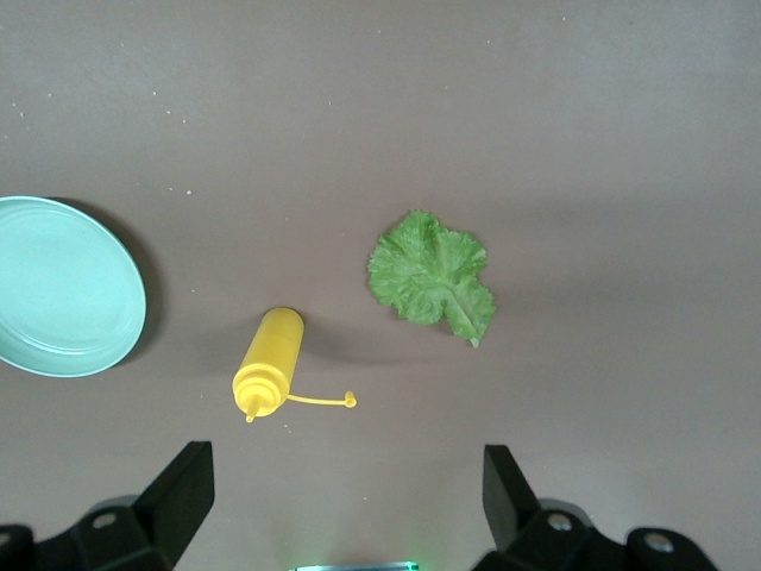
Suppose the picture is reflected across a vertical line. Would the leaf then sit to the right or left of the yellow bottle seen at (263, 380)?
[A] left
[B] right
A
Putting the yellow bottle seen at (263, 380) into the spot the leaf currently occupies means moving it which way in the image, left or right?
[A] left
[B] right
B
